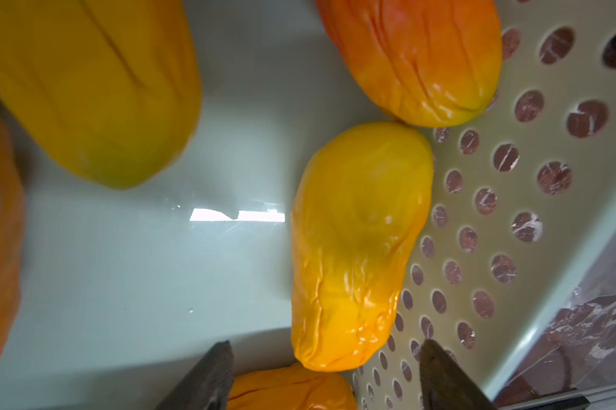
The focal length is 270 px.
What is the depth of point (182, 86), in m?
0.070
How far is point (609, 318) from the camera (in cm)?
30.4
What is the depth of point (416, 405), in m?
0.119
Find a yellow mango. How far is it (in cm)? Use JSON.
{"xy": [364, 192], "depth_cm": 8.9}
